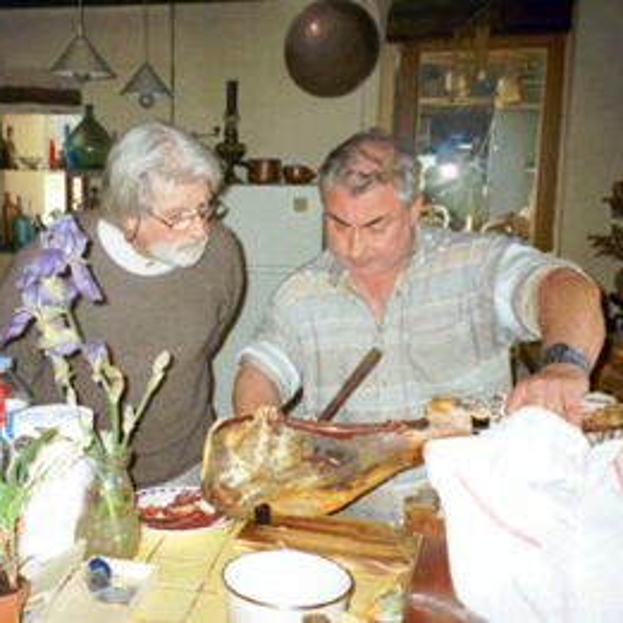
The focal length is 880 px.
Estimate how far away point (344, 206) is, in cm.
160.6
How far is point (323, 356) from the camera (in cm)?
171.6
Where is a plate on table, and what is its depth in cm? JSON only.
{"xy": [177, 512], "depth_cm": 128.7}
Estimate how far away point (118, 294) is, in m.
1.726
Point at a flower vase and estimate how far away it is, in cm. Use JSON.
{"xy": [110, 509], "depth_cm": 114.6}
